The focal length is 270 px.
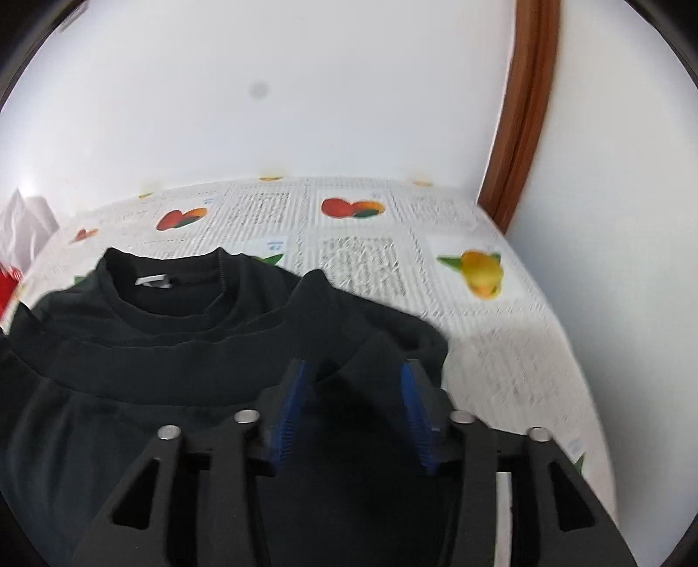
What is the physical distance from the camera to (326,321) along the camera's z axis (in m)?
0.183

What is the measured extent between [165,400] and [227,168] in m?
0.366

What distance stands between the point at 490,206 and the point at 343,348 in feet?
1.310

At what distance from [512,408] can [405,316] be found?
11.3 centimetres

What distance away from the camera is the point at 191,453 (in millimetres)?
62

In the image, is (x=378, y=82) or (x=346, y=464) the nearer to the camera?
(x=346, y=464)

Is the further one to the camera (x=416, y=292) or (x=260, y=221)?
(x=260, y=221)

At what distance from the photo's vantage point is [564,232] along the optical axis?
0.286m

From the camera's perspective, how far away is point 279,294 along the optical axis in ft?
0.671

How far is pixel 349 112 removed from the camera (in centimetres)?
32.6

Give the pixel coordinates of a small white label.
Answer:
[153, 280]

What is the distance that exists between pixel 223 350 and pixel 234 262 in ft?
0.263

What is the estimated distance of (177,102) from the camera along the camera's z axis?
0.260 metres

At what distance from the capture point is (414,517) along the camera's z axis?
0.373 feet

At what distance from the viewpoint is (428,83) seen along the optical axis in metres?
0.292

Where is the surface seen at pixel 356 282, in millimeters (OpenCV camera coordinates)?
(1, -13, 243)

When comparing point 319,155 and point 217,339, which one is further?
point 319,155

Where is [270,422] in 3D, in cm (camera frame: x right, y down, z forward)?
(-2.7, 3.9, 7.5)

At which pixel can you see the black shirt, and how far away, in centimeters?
(183, 349), 15.7 centimeters

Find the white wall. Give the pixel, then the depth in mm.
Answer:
[306, 87], 290 mm
